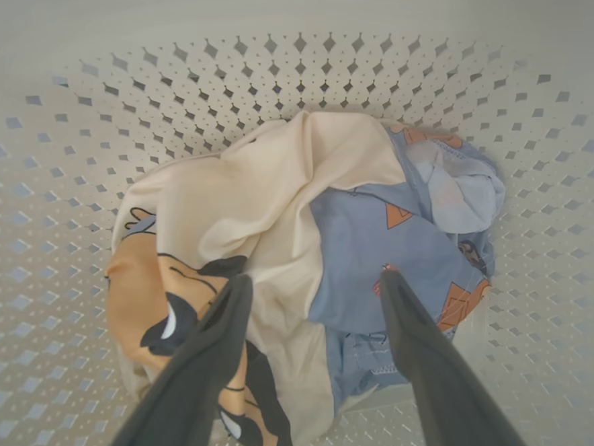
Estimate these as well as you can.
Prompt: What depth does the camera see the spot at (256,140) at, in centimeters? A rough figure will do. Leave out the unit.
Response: 19

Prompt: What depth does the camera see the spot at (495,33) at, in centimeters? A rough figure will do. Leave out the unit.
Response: 12

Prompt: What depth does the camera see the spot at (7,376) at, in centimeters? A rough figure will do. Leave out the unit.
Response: 14

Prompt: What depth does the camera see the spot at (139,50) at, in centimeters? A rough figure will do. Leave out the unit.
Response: 13

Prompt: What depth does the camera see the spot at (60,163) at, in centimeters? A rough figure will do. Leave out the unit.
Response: 17

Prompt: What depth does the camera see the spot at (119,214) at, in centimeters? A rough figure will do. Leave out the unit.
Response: 20

